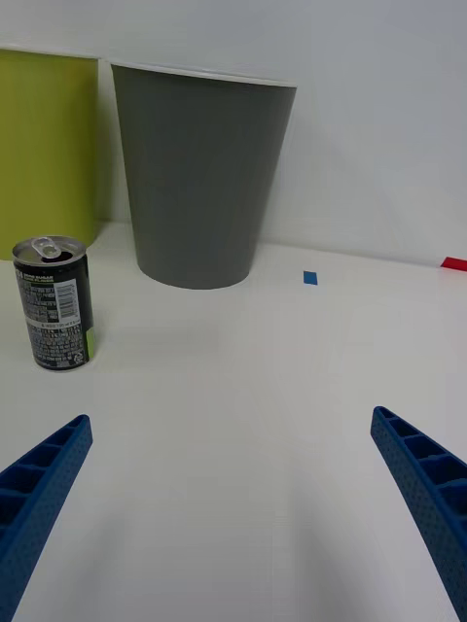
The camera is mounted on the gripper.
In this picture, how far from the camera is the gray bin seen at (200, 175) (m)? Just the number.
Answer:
0.385
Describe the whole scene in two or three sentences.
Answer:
A white surface meets a white wall, with a large gray tapered bin and a yellow-green object standing at the back. A small black drink can stands at the left, while a little blue patch and a red item lie toward the right. Blue gripper fingers reach in from both lower sides of the view.
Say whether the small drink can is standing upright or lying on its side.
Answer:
The drink can is standing upright.
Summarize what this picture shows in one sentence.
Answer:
A small dark drink can stands on a white surface near a large gray bin and a yellow-green object, with two blue gripper fingers in the foreground.
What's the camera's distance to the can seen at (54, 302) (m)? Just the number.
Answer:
0.285
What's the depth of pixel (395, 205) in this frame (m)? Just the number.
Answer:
0.575
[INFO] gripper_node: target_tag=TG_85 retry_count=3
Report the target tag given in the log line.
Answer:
The target tag is TG_85.
